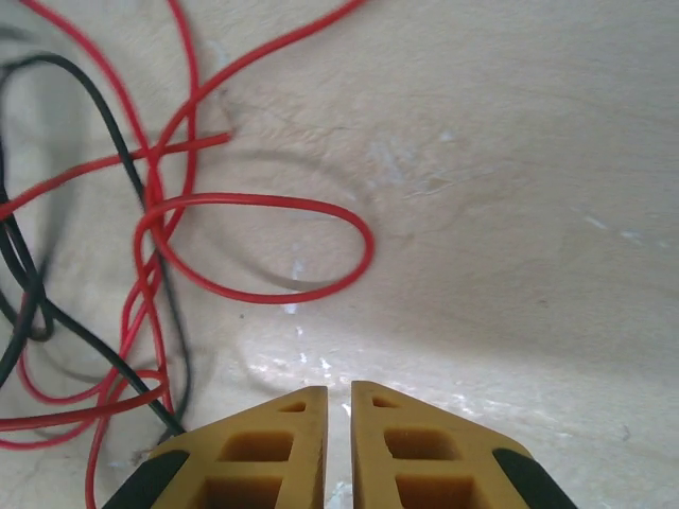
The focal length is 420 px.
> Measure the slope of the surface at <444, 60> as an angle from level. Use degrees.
0 degrees.
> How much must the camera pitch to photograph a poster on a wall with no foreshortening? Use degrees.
73 degrees.
